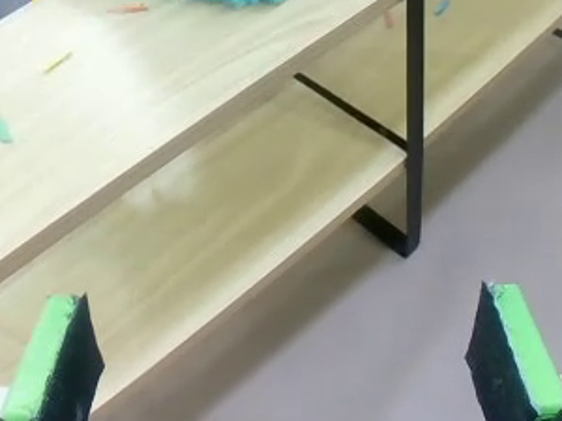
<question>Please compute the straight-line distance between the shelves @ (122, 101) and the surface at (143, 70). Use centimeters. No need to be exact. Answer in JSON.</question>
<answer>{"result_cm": 3}</answer>
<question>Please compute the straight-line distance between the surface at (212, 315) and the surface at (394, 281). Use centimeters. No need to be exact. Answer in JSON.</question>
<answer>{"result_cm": 24}</answer>
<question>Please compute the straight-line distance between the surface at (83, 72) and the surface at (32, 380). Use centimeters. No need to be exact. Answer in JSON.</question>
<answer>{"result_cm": 33}</answer>
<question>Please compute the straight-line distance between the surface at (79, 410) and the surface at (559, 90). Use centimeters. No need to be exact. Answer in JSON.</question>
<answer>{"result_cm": 80}</answer>
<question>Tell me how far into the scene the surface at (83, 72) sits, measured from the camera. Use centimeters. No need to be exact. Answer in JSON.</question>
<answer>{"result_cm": 41}</answer>
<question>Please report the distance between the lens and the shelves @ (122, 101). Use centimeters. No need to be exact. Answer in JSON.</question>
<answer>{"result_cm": 39}</answer>
